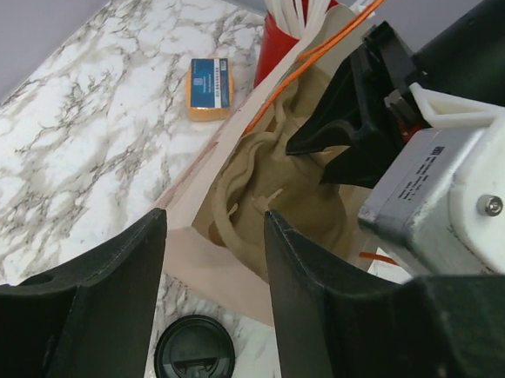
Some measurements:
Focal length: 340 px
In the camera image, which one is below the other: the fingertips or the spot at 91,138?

the fingertips

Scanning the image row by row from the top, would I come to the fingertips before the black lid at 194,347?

yes

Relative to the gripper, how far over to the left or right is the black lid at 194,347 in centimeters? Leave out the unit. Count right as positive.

-3.4

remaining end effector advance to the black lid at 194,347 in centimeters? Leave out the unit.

1.9

